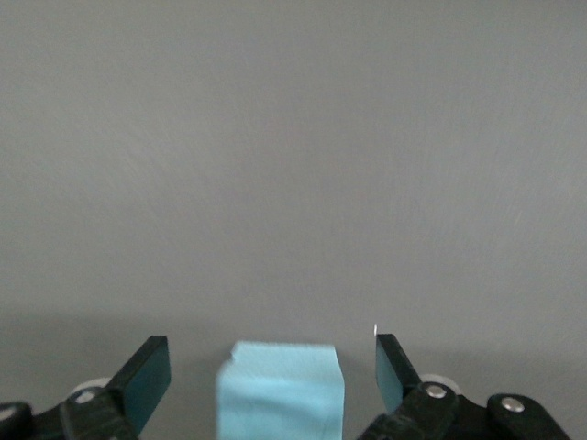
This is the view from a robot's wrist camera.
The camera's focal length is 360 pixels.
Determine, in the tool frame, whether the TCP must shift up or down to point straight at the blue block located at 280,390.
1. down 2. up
1
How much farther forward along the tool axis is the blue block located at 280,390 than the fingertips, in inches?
0.8 inches
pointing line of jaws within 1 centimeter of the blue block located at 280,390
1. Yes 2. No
2
